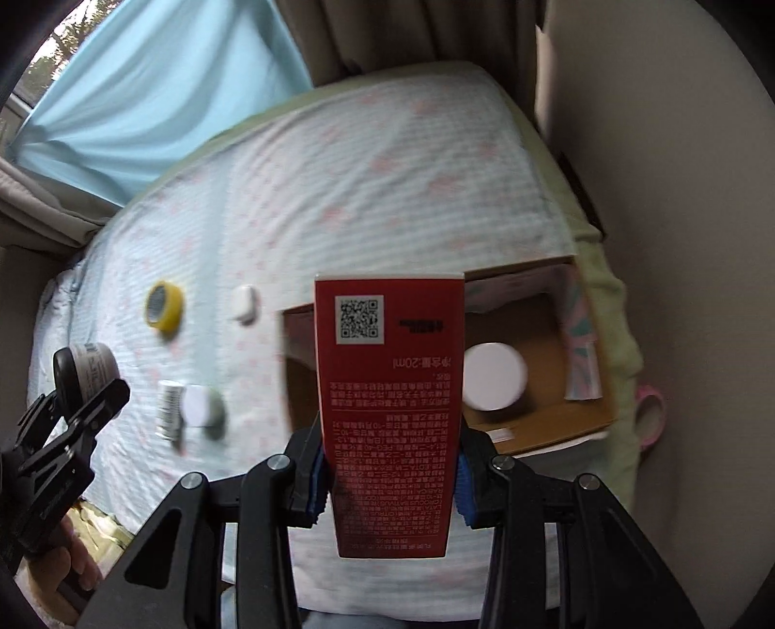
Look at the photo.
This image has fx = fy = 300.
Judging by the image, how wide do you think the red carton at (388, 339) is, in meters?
0.039 m
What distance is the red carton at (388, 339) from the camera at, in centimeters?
7.7 cm
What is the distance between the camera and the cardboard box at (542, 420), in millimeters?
265 mm
